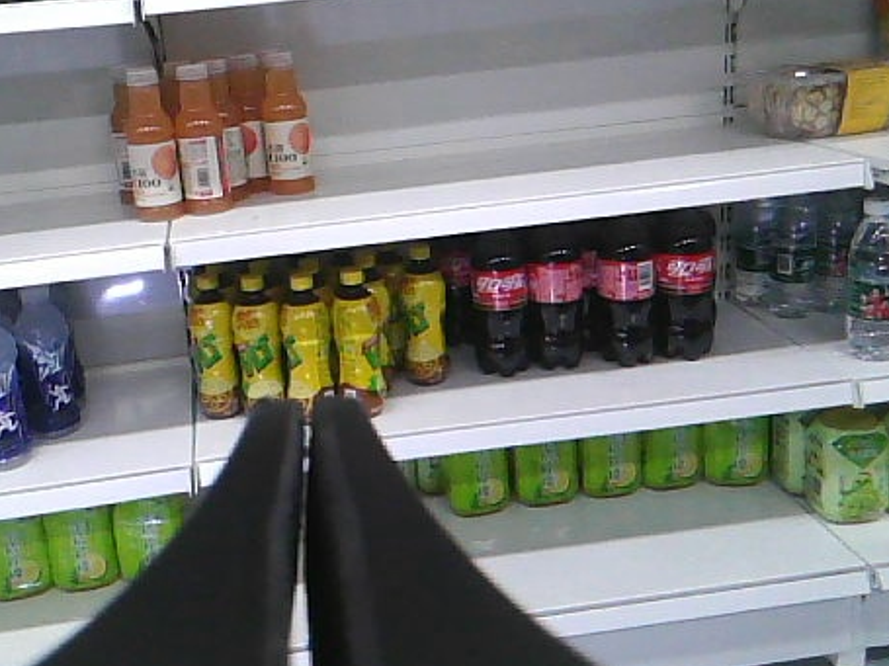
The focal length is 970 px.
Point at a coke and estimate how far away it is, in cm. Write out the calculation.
Location: (684, 307)
Opposite edges: (657, 285), (714, 285)
Apparent span = 714 − 657 = 57 px
Physical span ≈ 7.9 cm
Distance = focal length × physical span / apparent span = 970 × 7.9 / 57 = 134.4 cm
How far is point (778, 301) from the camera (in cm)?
150.6
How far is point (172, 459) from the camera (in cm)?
126.1
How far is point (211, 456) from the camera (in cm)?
125.5
